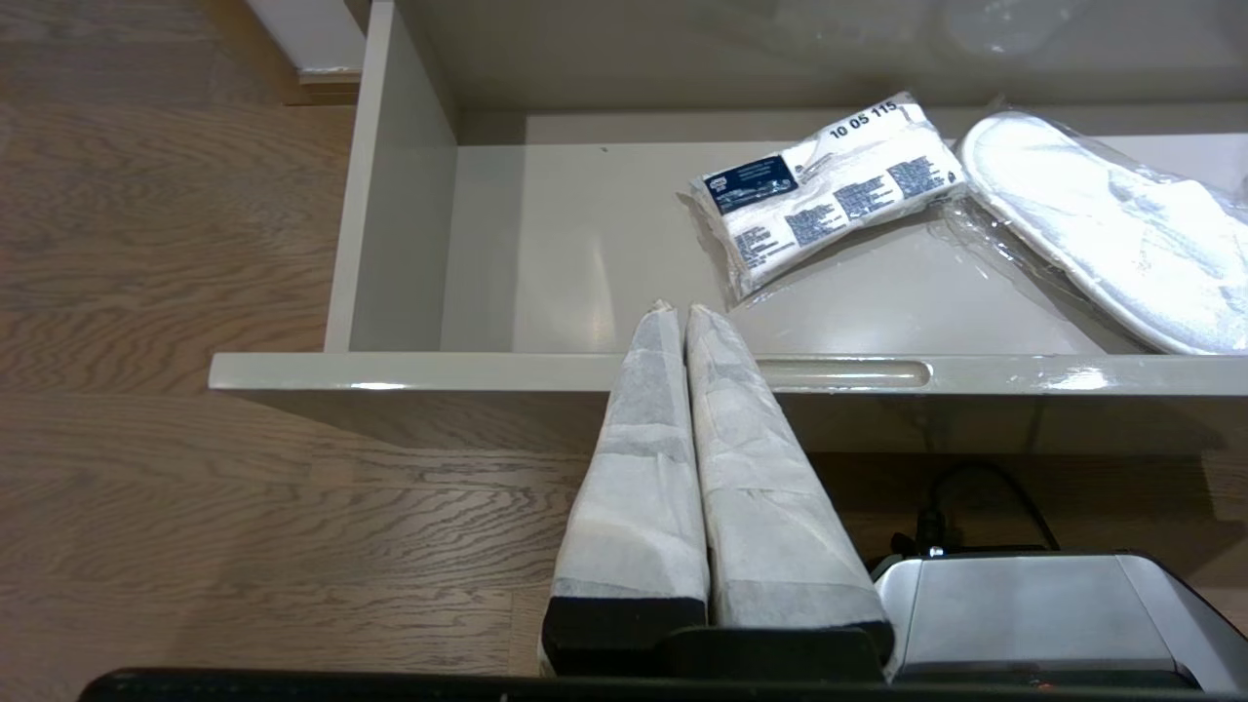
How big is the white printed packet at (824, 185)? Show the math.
Physical size ≈ 19.5 cm
Opposite edges: (717, 239), (936, 131)
Apparent size = √((936 - 717)² + (239 - 131)²) = 244 px
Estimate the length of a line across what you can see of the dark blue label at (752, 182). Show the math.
Physical size ≈ 6.8 cm
Opposite edges: (712, 197), (788, 169)
Apparent size = √((788 - 712)² + (197 - 169)²) = 81 px
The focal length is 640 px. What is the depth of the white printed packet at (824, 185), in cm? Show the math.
Depth = focal length · physical size / apparent size = 640 · 19.5 / 244 = 51.1 cm
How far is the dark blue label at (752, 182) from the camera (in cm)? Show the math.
Depth = focal length · physical size / apparent size = 640 · 6.8 / 81 = 53.7 cm
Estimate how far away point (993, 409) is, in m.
0.328
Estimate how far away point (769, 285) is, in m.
0.532
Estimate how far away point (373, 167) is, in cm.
40.2
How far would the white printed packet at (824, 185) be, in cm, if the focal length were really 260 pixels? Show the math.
Depth = focal length · physical size / apparent size = 260 · 19.5 / 244 = 20.8 cm
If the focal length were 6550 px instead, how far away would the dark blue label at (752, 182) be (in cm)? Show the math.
Depth = focal length · physical size / apparent size = 6550 · 6.8 / 81 = 549.9 cm
